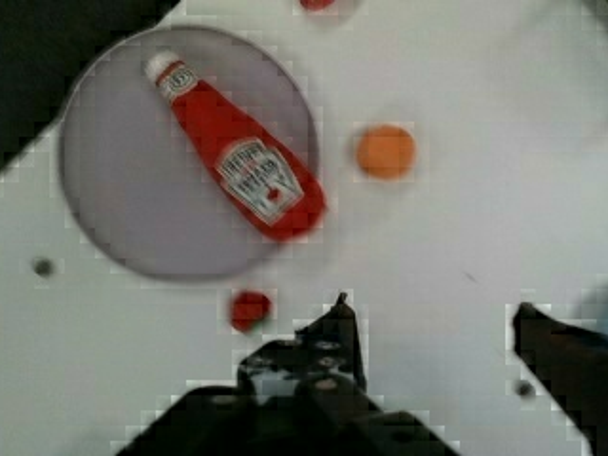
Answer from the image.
How far apart are the spot at pixel x=249, y=141 and the spot at pixel x=249, y=227 in real space, point to point? Use a full sentence.

The segment joining the spot at pixel x=249, y=141 and the spot at pixel x=249, y=227 has a length of 85 millimeters.

Which sits further from the lens, the spot at pixel x=27, y=215 or the spot at pixel x=561, y=360? Use a full sentence.

Comparing how far the spot at pixel x=561, y=360 and the spot at pixel x=27, y=215 are from the camera, the farther is the spot at pixel x=27, y=215.

what is distance between the spot at pixel x=447, y=344 and the spot at pixel x=363, y=86
Use a full sentence.

Taking depth into account, the spot at pixel x=447, y=344 and the spot at pixel x=363, y=86 are 262 millimeters apart.

